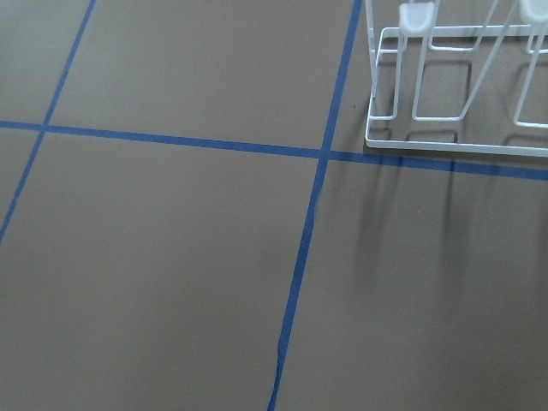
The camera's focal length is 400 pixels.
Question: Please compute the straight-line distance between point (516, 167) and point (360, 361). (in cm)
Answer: 22.1 centimeters

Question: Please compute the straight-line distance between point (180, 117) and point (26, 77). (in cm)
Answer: 28.7 centimeters

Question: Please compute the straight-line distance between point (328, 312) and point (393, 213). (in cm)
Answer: 11.0 centimeters

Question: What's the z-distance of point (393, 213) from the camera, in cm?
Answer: 37.1 centimeters

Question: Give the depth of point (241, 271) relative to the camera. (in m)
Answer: 0.398 meters

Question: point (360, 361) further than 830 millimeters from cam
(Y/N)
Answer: N

